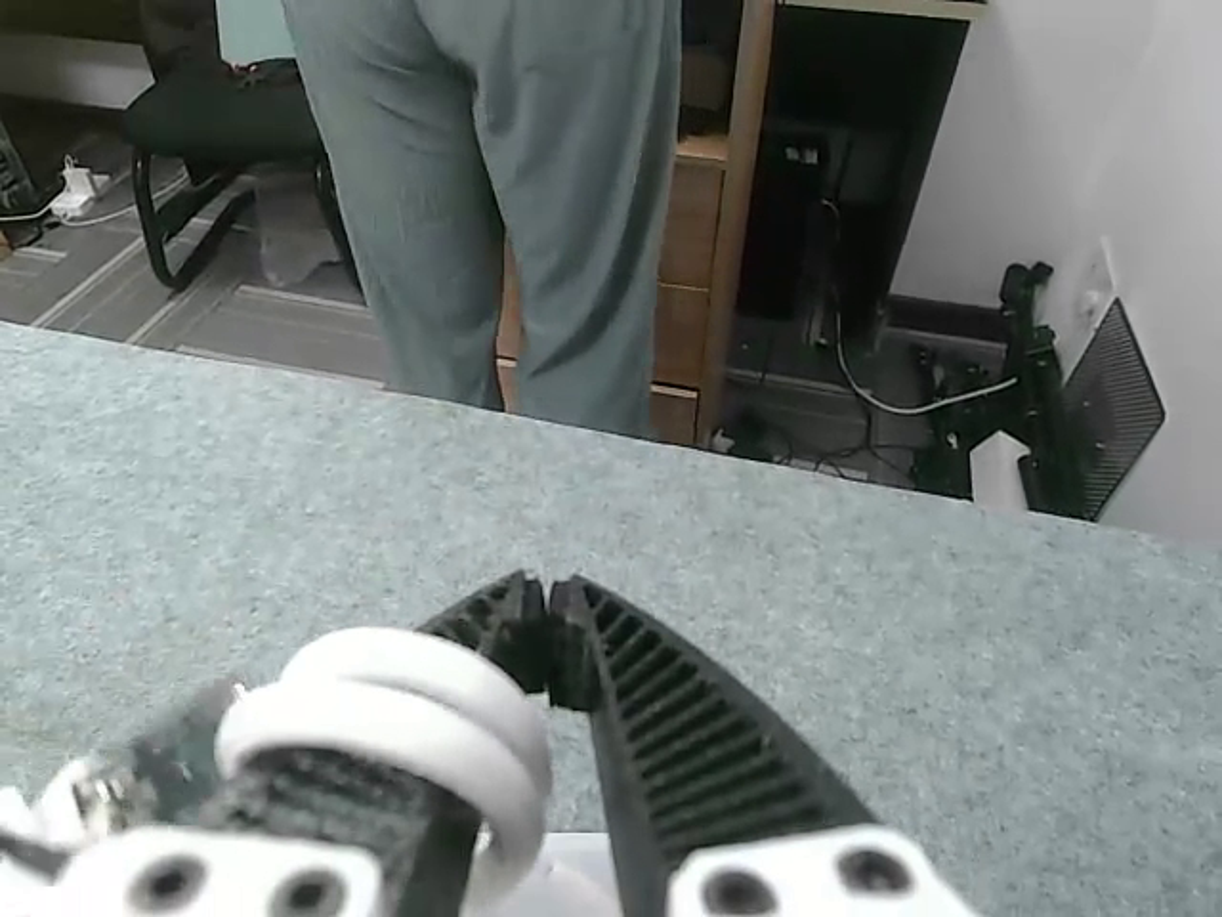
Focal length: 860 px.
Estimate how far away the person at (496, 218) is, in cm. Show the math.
Actual size ≈ 33.0 cm
Endpoints: (344, 218), (665, 218)
Apparent size = 665 - 344 = 321 px
Depth = focal length * actual size / apparent size = 860 * 33.0 / 321 = 88.4 cm
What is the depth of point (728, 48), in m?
1.054
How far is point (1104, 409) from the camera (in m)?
1.193
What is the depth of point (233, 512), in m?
0.523
